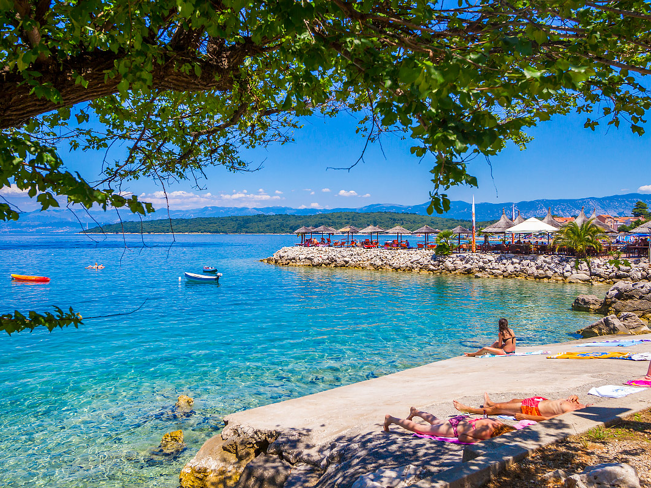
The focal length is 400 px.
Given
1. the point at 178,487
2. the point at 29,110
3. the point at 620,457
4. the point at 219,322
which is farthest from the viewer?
the point at 219,322

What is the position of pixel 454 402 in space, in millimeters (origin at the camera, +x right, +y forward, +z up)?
(1715, 5345, -2105)

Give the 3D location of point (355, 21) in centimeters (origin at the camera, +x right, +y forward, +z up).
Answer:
(19, 254, 141)

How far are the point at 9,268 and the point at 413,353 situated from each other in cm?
4597

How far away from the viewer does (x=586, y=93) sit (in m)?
3.50

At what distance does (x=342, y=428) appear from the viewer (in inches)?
202

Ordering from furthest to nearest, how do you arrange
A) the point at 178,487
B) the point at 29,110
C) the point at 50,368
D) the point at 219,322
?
the point at 219,322
the point at 50,368
the point at 178,487
the point at 29,110

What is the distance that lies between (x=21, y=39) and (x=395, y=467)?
4.23 meters

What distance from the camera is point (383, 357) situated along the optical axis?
10.6 metres

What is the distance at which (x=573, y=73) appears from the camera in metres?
1.59

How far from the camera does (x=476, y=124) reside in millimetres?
1930

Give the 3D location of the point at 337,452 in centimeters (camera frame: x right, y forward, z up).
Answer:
(13, 438, -228)

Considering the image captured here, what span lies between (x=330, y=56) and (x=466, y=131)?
3.63ft

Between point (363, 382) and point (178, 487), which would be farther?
point (363, 382)

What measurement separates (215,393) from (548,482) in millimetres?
6838

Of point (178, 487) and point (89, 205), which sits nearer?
point (89, 205)

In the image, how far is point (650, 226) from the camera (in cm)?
2702

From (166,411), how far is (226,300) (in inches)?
545

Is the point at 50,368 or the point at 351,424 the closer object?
the point at 351,424

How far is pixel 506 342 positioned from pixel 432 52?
8.72 metres

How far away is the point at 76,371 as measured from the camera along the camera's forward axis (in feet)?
33.2

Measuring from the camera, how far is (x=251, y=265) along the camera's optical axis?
1624 inches

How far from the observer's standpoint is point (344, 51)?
7.51ft
